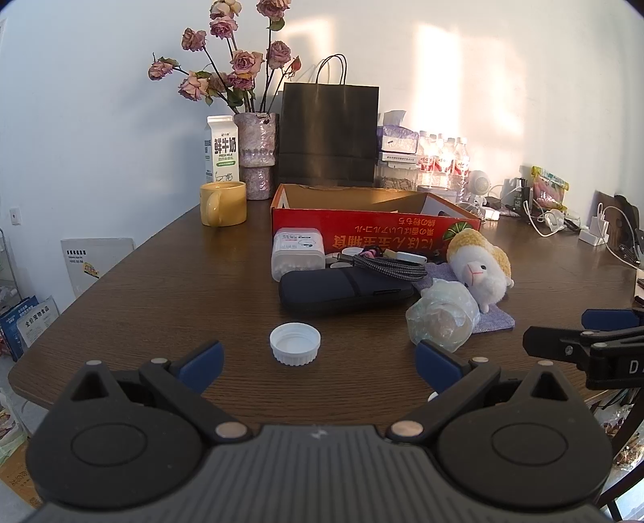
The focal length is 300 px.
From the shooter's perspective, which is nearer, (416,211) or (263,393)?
(263,393)

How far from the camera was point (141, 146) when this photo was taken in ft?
2.634

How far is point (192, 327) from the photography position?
0.266 m

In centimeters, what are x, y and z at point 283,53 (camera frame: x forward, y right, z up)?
(56.3, -8.5, 49.8)

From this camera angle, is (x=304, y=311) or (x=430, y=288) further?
(x=304, y=311)

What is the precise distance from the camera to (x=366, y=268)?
1.065 ft

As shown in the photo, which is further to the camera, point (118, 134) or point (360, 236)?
point (118, 134)

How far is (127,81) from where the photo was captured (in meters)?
0.703

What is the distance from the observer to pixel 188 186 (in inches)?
34.10

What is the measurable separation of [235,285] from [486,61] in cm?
101.2

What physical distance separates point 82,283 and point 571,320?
152.3 centimetres

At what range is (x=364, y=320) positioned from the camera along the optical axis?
0.960 feet

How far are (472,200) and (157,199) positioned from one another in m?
1.020

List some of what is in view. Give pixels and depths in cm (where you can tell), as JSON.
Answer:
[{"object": "dark zip case", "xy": [346, 292], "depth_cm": 29.2}, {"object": "coiled braided cable", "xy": [387, 266]}, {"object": "red cardboard box", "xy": [374, 231], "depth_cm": 42.0}, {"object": "white bottle cap", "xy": [295, 343], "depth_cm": 23.4}, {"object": "white lidded tub", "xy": [298, 252], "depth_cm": 34.4}, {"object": "counter", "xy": [161, 282], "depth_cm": 34.4}]

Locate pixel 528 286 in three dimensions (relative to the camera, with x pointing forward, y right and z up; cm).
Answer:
(37.6, 31.5, -2.7)

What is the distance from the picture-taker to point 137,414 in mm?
56

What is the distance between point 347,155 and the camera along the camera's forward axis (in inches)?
29.05

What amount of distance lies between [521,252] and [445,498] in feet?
2.054
